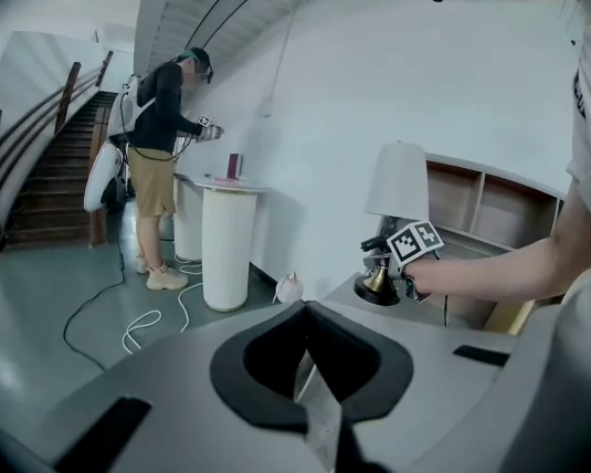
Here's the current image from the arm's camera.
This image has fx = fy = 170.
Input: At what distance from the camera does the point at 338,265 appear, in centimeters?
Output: 90.8 cm
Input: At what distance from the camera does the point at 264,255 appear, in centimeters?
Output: 133.2 cm
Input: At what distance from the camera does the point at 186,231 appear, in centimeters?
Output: 127.1 cm
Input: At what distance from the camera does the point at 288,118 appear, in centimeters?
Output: 101.6 cm
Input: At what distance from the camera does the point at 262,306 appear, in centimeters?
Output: 108.1 cm
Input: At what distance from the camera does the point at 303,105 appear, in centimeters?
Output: 92.1 cm
